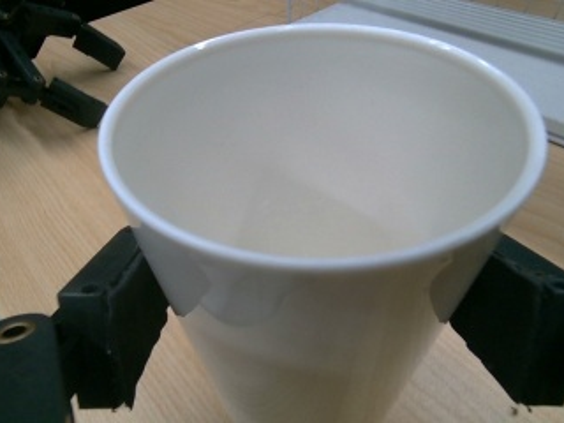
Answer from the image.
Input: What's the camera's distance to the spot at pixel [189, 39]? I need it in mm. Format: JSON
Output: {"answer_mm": 389}
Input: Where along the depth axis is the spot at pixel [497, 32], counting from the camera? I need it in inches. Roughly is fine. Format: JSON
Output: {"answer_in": 13}
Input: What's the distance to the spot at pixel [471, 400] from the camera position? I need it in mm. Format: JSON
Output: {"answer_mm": 149}
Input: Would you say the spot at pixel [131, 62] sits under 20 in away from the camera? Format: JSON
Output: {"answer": true}
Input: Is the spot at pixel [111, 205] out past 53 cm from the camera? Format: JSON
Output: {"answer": false}
